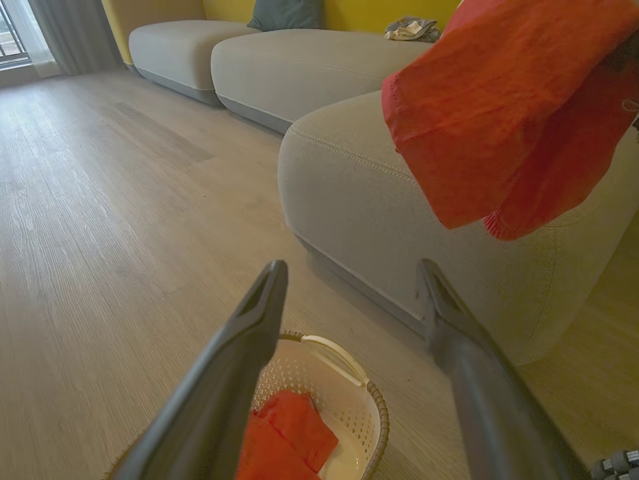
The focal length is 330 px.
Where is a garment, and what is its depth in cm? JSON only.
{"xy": [509, 121], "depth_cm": 16.8}
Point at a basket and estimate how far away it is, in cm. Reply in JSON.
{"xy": [311, 367], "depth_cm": 48.0}
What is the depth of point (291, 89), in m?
1.194
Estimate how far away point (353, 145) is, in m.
0.523
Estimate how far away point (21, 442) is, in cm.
49.0
